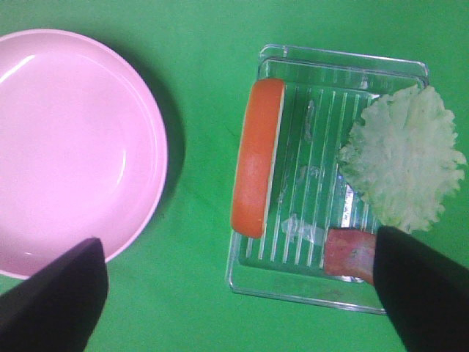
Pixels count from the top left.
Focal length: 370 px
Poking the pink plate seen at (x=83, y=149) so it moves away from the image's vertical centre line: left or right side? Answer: right
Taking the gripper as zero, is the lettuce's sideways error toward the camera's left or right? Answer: right
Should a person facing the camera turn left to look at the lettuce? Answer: yes
